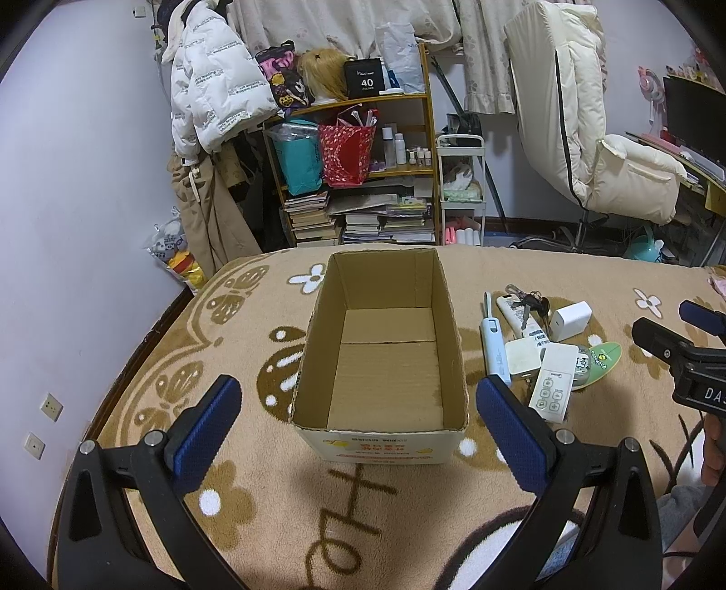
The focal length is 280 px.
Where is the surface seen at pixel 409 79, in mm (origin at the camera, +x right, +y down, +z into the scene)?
(193, -826, 821)

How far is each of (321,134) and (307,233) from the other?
1.566ft

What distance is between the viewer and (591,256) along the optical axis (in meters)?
0.488

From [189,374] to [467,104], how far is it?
1380 mm

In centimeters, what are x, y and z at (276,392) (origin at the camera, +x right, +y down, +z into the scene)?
(-11.1, 12.9, 35.1)

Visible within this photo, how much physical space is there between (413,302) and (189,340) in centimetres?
42.3

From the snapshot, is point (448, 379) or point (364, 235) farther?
point (364, 235)

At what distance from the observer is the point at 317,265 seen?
58.9cm

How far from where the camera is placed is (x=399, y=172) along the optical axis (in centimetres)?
107.2

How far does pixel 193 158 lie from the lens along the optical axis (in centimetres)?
88.3

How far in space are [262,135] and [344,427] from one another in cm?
127.7

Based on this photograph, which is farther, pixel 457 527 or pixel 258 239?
pixel 258 239

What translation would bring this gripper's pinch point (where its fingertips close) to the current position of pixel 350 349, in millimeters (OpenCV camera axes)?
(-12, 39, 261)

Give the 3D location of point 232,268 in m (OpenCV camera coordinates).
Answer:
(-0.326, -0.072, 0.671)

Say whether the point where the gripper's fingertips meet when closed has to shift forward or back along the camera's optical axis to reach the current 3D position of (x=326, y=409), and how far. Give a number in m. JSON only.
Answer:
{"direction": "forward", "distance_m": 0.176}

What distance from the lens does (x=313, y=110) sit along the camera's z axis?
92.7 cm

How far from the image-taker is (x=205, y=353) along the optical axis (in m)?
0.434

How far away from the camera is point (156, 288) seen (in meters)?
1.093

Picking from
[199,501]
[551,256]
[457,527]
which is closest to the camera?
[457,527]

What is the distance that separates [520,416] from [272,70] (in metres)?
1.203

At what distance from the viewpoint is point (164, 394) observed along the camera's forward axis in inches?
14.69

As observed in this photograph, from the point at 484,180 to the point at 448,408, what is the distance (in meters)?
1.296

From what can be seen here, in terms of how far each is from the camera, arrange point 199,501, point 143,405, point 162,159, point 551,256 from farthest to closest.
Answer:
point 162,159 → point 551,256 → point 143,405 → point 199,501

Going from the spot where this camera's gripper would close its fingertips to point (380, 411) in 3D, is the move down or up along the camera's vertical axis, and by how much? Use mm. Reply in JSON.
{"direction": "down", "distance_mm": 101}

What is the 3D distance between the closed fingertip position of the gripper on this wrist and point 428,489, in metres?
0.214

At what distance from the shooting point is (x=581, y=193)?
0.621 meters

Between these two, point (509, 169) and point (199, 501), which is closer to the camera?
point (199, 501)
